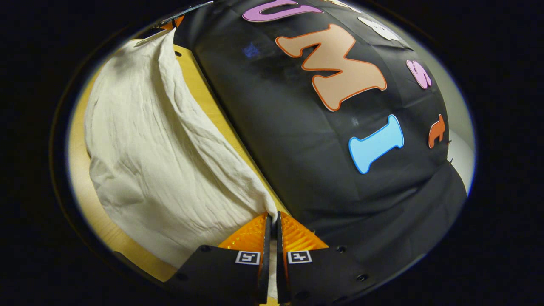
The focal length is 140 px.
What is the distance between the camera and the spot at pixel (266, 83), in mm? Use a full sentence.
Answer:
Measured from the camera, the spot at pixel (266, 83) is 401 millimetres away.
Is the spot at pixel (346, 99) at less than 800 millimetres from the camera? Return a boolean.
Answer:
True
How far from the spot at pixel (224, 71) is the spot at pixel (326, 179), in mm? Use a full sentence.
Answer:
Measured point to point, the spot at pixel (326, 179) and the spot at pixel (224, 71) are 594 millimetres apart.
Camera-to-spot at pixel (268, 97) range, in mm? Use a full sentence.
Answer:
The spot at pixel (268, 97) appears at a camera distance of 423 millimetres.
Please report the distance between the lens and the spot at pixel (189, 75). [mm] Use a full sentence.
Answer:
Seen from the camera, the spot at pixel (189, 75) lies at a depth of 365 millimetres.
